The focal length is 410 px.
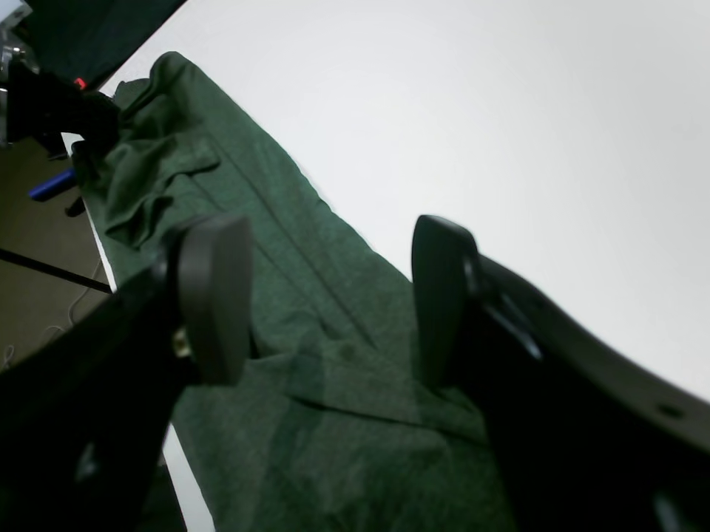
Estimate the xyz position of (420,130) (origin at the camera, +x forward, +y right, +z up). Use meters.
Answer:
(0.277, 0.044, 0.092)

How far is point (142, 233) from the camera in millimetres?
348

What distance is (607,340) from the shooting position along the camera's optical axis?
197mm

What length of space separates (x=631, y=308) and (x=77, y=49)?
2.117 ft

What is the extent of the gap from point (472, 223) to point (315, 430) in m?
0.152

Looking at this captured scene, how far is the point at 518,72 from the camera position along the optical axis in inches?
10.45

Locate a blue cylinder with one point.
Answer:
(52, 185)

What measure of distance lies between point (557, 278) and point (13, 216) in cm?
238.8

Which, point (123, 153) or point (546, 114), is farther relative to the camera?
point (123, 153)

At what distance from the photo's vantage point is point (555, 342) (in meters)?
0.065

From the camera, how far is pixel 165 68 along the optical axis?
0.406 meters

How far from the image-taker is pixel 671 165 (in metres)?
0.213

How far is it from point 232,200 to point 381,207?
0.123 metres

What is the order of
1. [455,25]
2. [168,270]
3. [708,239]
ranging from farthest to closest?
[455,25], [708,239], [168,270]

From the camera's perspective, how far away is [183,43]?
42.1 cm

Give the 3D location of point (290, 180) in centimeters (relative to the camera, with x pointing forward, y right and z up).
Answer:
(29.8, -4.8, 6.3)

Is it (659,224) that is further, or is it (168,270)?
(659,224)

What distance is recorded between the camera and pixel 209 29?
41.1 centimetres
